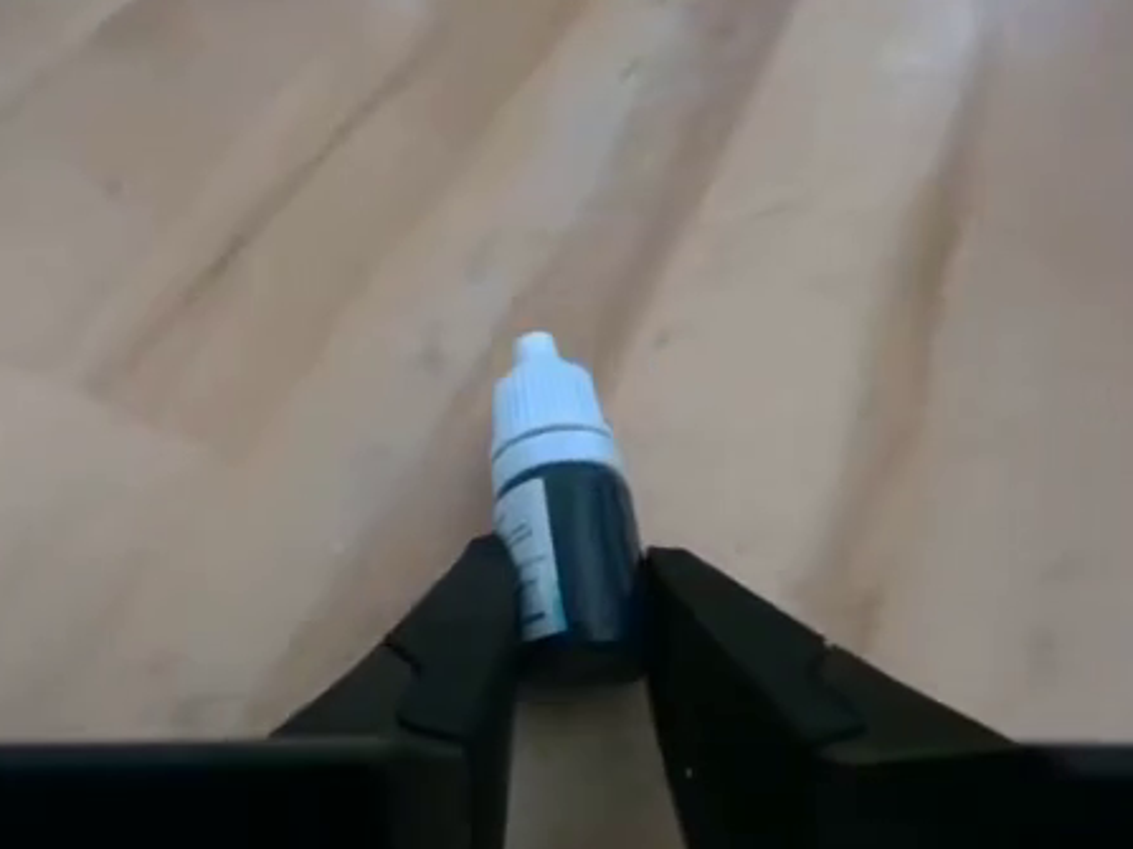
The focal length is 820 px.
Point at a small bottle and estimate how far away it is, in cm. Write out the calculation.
Location: (556, 492)
Opposite edges: (493, 519), (630, 496)
Apparent span = √((630 − 493)² + (519 − 496)²) = 139 px
Physical span ≈ 1.8 cm
Depth = focal length × physical span / apparent span = 820 × 1.8 / 139 = 10.6 cm
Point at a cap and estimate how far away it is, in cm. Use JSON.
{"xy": [536, 391], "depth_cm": 11.6}
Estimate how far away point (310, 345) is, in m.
0.136
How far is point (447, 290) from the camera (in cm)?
14.4
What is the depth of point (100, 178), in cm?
15.7
